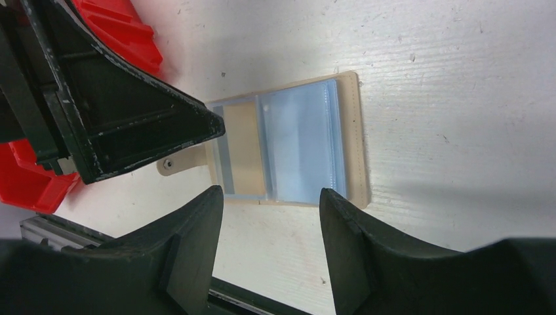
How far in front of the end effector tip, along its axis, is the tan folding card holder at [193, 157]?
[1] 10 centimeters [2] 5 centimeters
[1]
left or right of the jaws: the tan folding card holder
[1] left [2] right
[1]
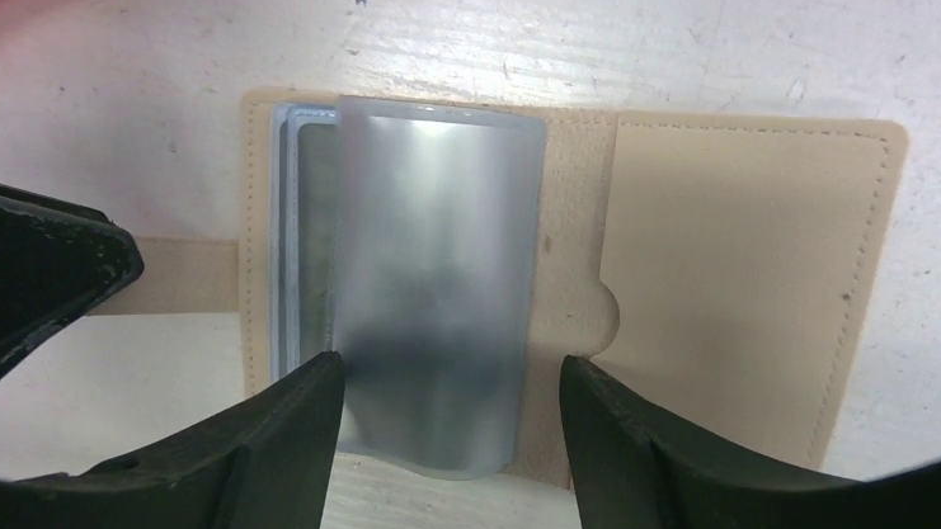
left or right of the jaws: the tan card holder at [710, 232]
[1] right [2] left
[1]
